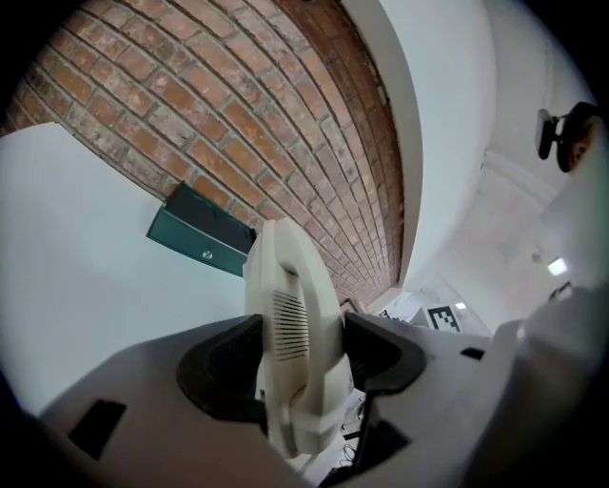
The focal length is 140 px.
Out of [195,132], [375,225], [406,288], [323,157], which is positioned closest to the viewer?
[195,132]

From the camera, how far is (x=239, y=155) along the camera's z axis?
11.97 inches

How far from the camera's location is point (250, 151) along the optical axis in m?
0.308

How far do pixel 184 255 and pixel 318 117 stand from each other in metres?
0.474

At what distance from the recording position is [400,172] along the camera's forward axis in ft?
1.890

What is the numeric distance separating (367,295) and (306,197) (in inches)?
71.28

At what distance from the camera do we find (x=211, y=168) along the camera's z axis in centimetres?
29.2

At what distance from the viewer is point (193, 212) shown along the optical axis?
0.256 metres

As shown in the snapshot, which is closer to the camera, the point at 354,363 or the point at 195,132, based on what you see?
the point at 354,363

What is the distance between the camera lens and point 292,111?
0.929ft

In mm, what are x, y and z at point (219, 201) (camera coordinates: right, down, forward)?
(-231, -117, 350)

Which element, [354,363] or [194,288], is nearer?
[354,363]

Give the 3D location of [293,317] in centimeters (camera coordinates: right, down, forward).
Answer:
(-0.8, 5.2, 9.6)

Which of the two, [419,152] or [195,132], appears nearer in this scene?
[195,132]

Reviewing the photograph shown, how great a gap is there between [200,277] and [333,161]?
487 millimetres

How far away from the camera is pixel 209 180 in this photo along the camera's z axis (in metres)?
0.307

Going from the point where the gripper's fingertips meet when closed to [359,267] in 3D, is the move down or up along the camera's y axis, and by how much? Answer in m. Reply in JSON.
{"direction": "down", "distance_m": 0.116}

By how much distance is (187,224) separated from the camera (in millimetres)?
220

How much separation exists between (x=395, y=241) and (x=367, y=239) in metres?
0.422

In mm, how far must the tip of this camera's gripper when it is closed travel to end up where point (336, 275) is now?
873

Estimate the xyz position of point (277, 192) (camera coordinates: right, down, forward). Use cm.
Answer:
(-8.0, -15.7, 41.1)

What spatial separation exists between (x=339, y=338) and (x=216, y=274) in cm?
31.4

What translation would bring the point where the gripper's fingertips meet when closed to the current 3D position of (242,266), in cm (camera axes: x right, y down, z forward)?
(-16.2, 0.1, 22.8)

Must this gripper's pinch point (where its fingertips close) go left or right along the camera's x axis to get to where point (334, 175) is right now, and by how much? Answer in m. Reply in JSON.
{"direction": "right", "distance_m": 0.095}

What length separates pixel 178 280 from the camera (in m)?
0.212

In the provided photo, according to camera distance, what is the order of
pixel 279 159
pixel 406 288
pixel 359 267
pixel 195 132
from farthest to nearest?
pixel 406 288
pixel 359 267
pixel 279 159
pixel 195 132

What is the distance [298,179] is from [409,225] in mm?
786
